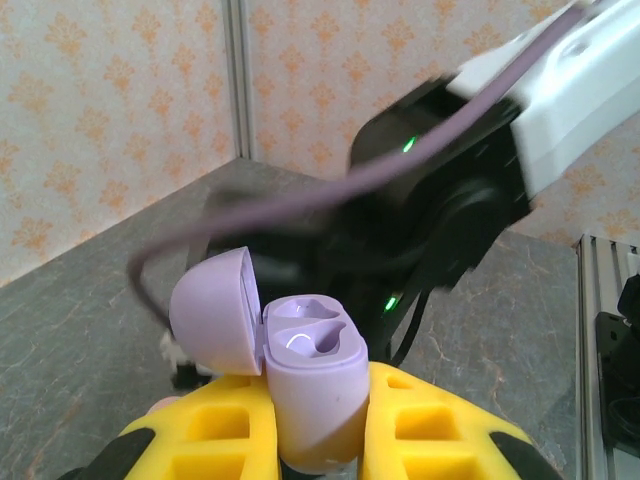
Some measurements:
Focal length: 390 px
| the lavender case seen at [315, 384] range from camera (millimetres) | 67 |
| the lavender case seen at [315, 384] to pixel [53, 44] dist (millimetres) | 658 |
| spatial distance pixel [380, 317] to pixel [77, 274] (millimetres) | 519 |
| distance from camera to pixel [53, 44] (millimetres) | 534 |
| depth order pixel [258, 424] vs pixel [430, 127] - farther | pixel [430, 127] |
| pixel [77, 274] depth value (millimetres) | 563 |
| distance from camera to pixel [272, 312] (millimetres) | 87 |
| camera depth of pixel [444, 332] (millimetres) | 492 |
